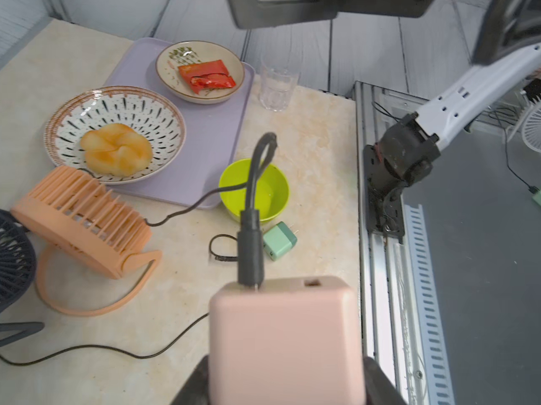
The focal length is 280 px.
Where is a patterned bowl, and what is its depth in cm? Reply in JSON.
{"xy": [131, 106], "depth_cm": 50.0}
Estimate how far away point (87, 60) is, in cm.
56.1
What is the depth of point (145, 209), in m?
0.43
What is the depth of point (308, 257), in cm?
45.1
